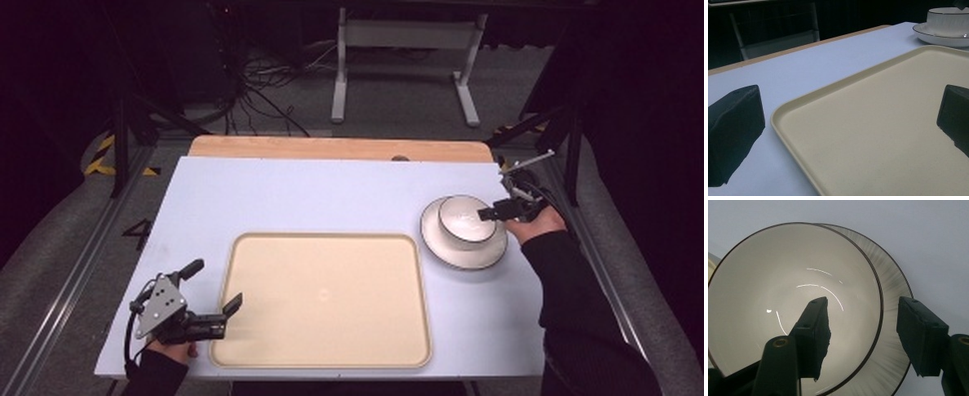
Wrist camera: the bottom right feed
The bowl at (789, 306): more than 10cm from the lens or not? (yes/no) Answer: yes
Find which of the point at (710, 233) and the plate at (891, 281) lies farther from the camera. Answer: The point at (710, 233), I'd say.
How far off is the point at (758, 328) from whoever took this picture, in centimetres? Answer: It's 17.5cm away.
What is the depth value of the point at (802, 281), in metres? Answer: Roughly 0.184m from the viewpoint.
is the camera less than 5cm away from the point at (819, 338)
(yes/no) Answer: no
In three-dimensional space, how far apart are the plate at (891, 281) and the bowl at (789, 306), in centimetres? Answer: That's roughly 10.5cm.
